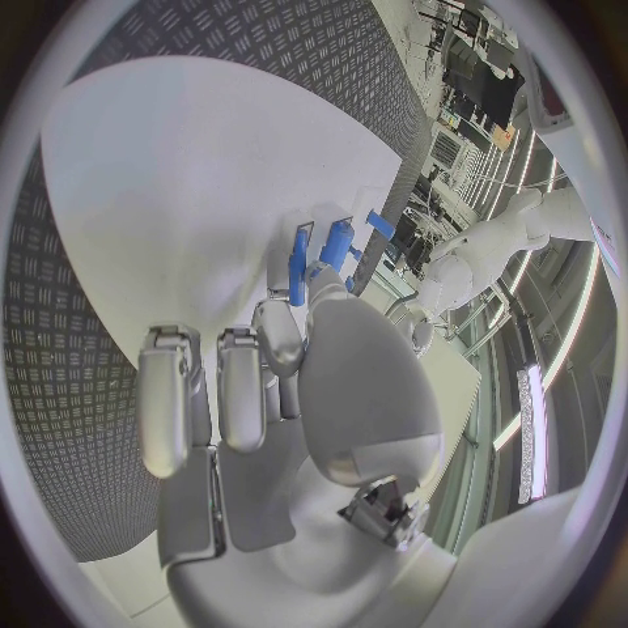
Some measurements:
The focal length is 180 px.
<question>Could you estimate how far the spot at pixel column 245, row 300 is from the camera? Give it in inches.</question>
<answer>5.0 inches.</answer>
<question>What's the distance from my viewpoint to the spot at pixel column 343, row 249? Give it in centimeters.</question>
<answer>14.7 centimeters.</answer>
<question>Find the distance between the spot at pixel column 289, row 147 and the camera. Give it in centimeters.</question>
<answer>8.3 centimeters.</answer>
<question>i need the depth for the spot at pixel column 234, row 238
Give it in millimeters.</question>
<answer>91 millimeters.</answer>
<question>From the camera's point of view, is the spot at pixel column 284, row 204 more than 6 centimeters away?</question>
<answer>Yes.</answer>
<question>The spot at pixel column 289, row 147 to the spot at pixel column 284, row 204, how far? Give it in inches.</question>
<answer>1.2 inches.</answer>
